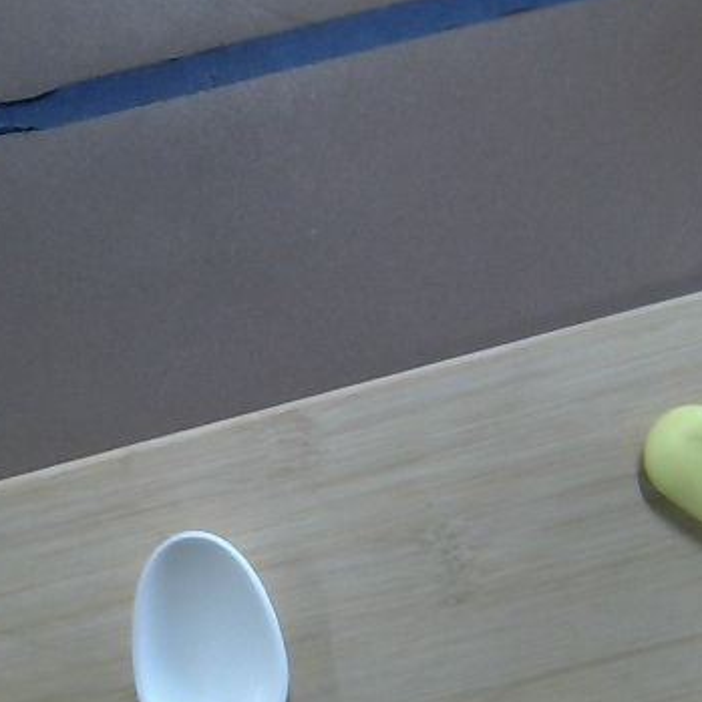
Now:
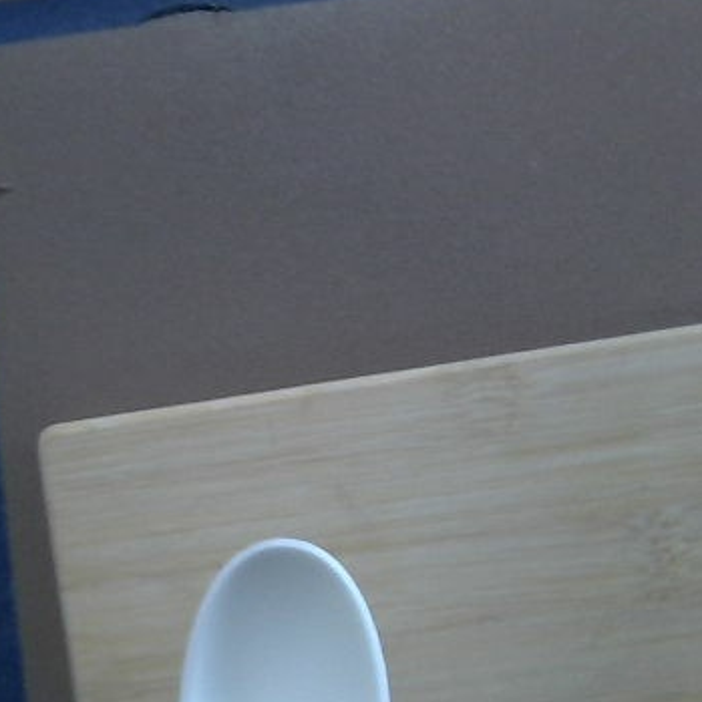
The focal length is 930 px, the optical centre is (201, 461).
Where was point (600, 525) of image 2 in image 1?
[395, 543]
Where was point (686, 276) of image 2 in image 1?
[457, 316]
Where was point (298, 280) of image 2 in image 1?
[119, 355]
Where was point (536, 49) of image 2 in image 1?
[302, 136]
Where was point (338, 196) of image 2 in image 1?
[146, 278]
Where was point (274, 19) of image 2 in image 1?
[76, 134]
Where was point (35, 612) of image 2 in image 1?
out of view
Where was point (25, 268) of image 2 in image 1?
out of view
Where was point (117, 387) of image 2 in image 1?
out of view
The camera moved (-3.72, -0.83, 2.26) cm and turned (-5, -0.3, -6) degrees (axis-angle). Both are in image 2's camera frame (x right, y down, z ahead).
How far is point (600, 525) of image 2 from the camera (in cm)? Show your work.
In image 1: (395, 543)
Lens distortion: small
Without the rotation = (395, 543) rotated by (5, 0.3, 6) degrees = (394, 482)
Parallax in x = 394 - 600 = -206 px
Pixels from centre = 394 - 201 = 193 px
Depth = (focal length * move right - pixels from centre * move ahead) / parallax = (930 * (-3.72) - 193 * 2.26) / (-206) = (-3459.6 - 436.18) / (-206) = -3895.78 / (-206) = 18.9 cm
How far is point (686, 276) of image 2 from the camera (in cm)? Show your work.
In image 1: (457, 316)
Lens distortion: small
Without the rotation = (457, 316) rotated by (5, 0.3, 6) degrees = (485, 260)
Parallax in x = 485 - 686 = -201 px
Pixels from centre = 485 - 201 = 284 px
Depth = (focal length * move right - pixels from centre * move ahead) / parallax = (930 * (-3.72) - 284 * 2.26) / (-201) = (-3459.6 - 641.84) / (-201) = -4101.44 / (-201) = 20.4 cm
